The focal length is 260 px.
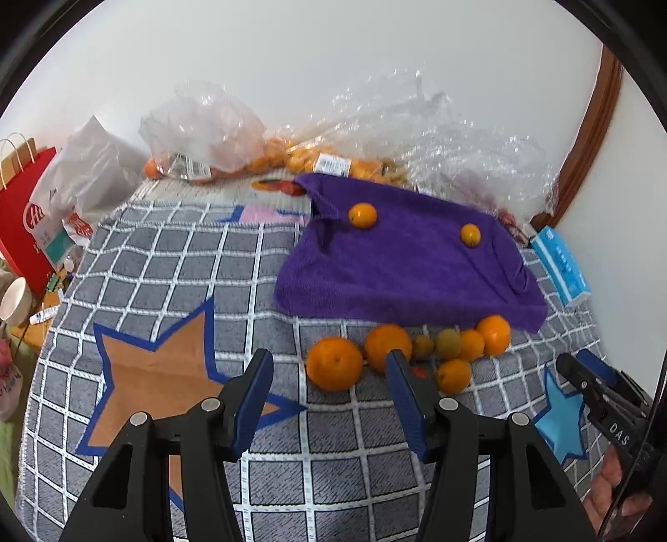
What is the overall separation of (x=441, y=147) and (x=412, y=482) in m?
0.445

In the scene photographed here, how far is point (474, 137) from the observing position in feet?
1.008

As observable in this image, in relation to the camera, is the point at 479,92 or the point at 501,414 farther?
the point at 479,92

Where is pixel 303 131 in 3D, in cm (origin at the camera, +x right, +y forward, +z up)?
(-4.1, 35.8, 25.5)

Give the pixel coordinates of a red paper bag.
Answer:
(23, 209)

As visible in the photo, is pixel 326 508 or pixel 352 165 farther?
pixel 352 165

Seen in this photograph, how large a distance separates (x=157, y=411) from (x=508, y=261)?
1.534 feet

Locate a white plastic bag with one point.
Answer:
(92, 175)

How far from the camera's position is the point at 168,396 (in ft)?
0.499

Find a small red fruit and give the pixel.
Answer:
[418, 372]

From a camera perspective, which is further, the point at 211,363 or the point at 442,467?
the point at 211,363

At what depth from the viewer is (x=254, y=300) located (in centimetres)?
22.0

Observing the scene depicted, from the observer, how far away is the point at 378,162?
0.397m

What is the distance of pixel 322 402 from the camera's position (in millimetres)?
178

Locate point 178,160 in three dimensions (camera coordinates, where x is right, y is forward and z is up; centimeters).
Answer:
(-21.0, 27.9, 17.9)

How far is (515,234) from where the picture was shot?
41.0cm

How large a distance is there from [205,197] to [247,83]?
23.7 cm

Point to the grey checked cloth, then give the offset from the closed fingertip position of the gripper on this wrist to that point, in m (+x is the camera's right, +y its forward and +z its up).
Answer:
(175,259), offset (-0.162, 0.105, 0.067)

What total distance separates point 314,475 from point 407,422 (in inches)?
4.13

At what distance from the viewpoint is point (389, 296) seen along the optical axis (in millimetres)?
214

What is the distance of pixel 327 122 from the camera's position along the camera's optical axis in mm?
340
